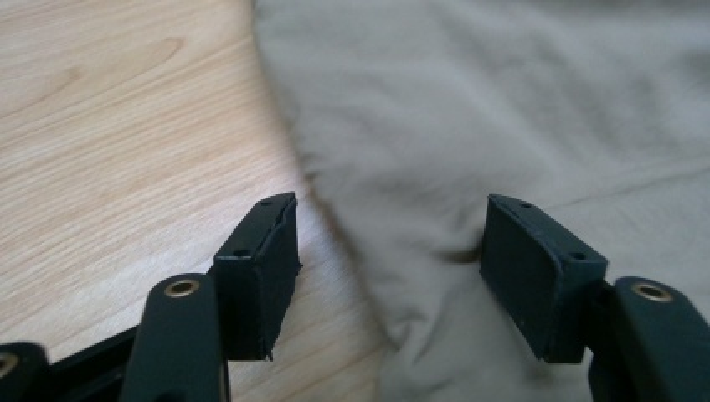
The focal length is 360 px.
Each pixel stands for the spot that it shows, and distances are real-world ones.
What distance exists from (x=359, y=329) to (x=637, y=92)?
5.06 inches

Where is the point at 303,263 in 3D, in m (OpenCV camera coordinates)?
(-0.016, 0.019, 0.111)

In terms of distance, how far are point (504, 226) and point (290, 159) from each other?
2.69 inches

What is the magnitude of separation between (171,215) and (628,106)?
16.1 cm

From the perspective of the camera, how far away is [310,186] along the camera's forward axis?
4.17 inches

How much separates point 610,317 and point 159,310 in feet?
0.256

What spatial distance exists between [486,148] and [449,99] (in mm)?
24

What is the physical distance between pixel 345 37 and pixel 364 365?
122 mm

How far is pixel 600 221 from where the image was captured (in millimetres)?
100

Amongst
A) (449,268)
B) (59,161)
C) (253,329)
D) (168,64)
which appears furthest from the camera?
(168,64)

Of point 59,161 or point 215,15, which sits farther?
point 215,15

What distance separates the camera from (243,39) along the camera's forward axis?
15.7cm

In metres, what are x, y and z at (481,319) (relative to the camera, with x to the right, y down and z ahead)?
(0.031, 0.029, 0.089)

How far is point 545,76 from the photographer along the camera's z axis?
136 mm

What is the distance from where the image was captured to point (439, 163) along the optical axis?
0.353 ft

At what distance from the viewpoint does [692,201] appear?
0.103 m

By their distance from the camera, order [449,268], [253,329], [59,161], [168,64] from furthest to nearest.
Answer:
[168,64] → [59,161] → [449,268] → [253,329]

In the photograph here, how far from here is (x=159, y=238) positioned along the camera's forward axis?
114 millimetres

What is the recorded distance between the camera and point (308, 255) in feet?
0.357

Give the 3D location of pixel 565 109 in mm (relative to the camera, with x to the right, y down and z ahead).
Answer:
(74, -32, 128)

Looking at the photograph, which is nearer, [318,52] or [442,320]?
[442,320]

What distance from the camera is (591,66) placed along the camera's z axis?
0.138 meters
